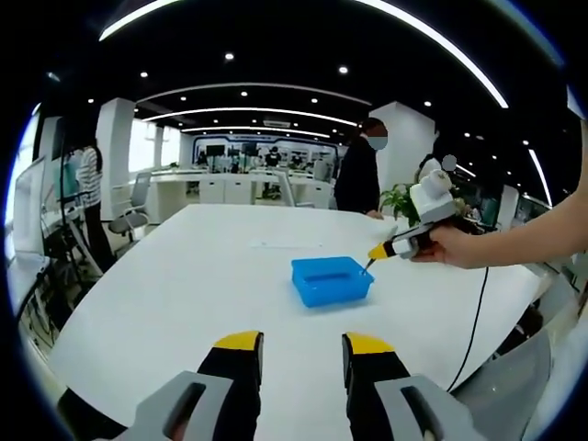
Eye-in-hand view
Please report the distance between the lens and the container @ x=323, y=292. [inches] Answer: About 14.9 in
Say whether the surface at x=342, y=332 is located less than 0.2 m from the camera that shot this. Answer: No
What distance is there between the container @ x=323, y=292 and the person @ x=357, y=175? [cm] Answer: About 117.8 cm
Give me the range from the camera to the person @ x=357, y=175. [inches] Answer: About 53.0 in
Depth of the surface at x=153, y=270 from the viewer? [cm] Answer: About 40.3 cm
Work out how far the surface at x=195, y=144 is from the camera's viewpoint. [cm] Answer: About 487.8 cm
